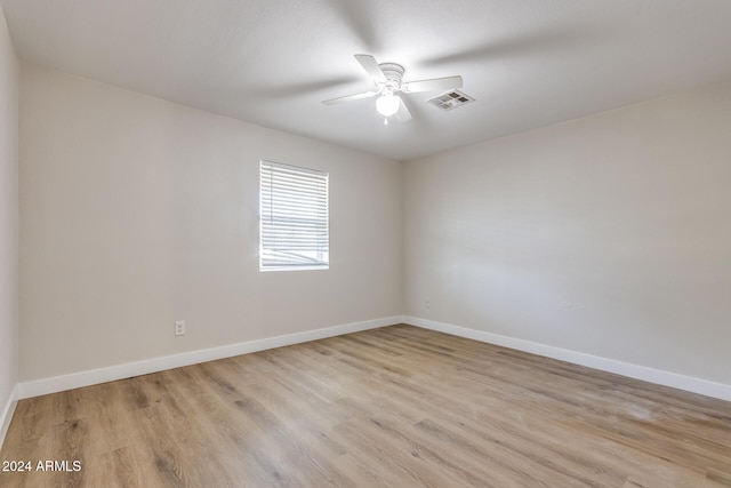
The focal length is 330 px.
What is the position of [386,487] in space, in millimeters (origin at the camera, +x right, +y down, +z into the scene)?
(94, 1082, 1488)

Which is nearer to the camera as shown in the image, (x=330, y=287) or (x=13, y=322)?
(x=13, y=322)

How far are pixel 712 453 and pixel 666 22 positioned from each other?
235 centimetres

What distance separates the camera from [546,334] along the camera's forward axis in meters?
3.41

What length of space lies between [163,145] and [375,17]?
213 cm

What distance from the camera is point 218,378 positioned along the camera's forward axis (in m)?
2.70

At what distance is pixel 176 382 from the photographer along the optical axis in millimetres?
2613

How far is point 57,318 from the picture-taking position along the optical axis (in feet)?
7.93

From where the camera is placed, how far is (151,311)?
111 inches

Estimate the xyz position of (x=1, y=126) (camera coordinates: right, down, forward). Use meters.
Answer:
(-2.00, -0.65, 1.84)

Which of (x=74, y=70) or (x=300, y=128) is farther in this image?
(x=300, y=128)

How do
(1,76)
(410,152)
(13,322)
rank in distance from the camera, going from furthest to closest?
(410,152), (13,322), (1,76)

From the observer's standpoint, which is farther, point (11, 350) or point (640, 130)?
point (640, 130)

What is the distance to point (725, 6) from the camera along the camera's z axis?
5.71 ft

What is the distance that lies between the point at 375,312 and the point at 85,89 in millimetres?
3707

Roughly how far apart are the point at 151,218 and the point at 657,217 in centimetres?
424

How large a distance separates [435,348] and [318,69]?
290cm

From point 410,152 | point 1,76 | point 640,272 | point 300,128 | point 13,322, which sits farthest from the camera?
point 410,152

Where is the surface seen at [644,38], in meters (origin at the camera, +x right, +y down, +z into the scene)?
(1.66, -1.22, 1.99)

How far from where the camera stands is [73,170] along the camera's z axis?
2.50 m

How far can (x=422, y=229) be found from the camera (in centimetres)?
466

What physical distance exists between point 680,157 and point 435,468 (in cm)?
301

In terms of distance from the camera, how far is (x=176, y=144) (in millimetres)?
2975
